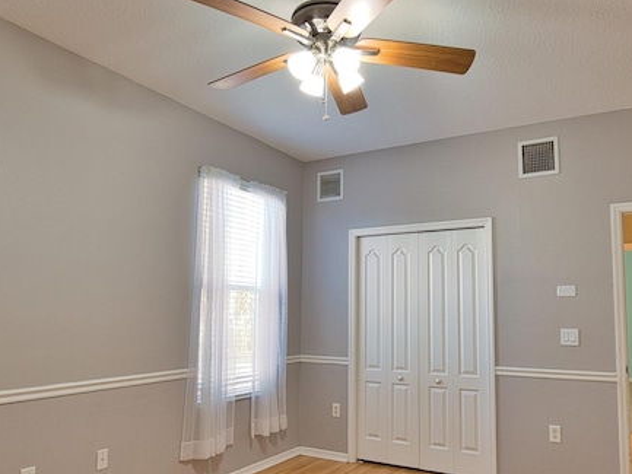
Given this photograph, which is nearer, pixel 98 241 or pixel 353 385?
pixel 98 241

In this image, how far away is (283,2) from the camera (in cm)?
257

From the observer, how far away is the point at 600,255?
11.9 feet

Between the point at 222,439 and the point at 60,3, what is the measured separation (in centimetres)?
299

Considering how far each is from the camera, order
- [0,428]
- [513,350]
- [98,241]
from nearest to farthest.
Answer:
[0,428]
[98,241]
[513,350]

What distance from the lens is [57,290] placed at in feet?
9.60

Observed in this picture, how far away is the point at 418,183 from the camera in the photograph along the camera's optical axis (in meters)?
4.50

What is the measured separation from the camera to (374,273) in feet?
15.3

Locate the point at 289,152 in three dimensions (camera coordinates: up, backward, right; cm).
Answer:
(81, -491, -24)

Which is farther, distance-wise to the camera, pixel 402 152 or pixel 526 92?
pixel 402 152

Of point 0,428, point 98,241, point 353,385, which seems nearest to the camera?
point 0,428

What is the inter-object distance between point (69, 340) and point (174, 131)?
5.36 ft

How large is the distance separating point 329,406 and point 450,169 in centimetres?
245

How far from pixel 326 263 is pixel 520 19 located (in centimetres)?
287

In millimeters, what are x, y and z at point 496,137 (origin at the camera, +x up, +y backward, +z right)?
(829, -4155, 1525)

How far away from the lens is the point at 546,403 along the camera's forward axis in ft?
12.1

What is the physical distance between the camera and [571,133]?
3.85 m

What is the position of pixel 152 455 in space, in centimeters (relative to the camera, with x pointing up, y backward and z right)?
(-147, -336, -109)

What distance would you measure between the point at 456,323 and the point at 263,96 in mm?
2394

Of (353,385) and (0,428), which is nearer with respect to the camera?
(0,428)

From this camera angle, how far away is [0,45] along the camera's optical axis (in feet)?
9.19

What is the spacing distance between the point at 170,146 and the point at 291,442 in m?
2.88

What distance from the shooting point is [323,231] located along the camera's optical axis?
498 centimetres
